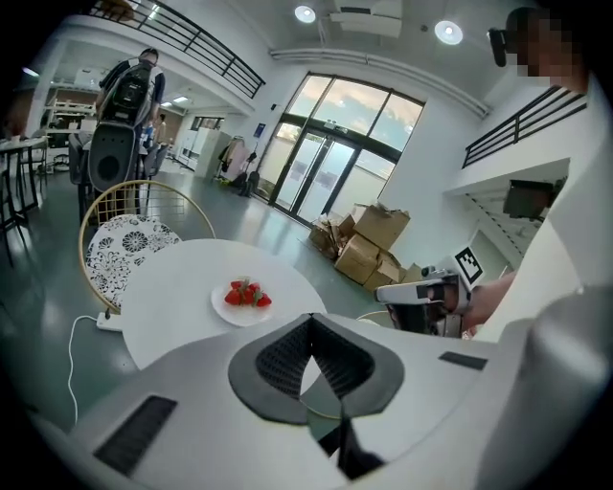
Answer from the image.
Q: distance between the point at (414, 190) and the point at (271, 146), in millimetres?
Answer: 4066 mm
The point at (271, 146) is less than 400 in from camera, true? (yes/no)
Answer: Yes
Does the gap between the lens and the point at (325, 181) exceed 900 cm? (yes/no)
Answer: No
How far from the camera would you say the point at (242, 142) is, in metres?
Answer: 3.451 m
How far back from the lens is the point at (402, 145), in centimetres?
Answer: 272.9 cm
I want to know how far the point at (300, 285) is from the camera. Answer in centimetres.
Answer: 47.5 cm
